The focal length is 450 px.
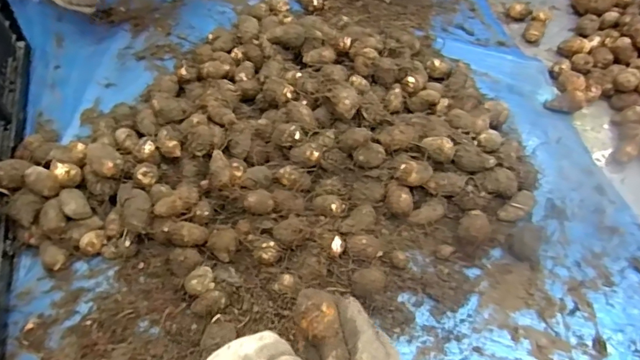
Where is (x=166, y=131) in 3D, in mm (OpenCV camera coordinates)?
(-224, -71, 650)

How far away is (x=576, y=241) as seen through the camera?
2.151 feet

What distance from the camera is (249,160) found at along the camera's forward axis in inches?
26.95

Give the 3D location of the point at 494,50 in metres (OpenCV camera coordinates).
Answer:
(0.339, -0.251, 0.865)

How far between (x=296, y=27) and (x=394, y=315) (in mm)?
521

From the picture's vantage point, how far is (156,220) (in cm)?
62.4

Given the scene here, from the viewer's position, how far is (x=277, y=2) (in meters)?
0.89

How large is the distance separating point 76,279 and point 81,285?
1.6cm

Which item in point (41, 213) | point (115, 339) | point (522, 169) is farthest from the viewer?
point (522, 169)

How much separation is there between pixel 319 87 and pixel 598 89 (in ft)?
1.64

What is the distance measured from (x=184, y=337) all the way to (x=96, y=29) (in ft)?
2.21

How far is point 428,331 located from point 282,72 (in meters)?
0.47

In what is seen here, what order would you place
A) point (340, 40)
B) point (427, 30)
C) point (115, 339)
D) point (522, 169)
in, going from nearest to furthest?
1. point (115, 339)
2. point (522, 169)
3. point (340, 40)
4. point (427, 30)

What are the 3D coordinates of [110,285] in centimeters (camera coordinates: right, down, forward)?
(-28.8, 14.6, 61.5)

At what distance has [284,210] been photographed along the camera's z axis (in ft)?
2.10

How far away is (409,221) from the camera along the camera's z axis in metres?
0.66

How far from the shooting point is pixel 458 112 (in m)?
0.70

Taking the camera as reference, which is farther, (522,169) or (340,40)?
(340,40)

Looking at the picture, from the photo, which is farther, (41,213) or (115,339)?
(41,213)

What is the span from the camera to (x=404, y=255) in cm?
62.3

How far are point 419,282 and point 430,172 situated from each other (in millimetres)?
156

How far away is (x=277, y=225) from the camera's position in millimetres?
629

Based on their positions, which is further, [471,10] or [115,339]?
[471,10]
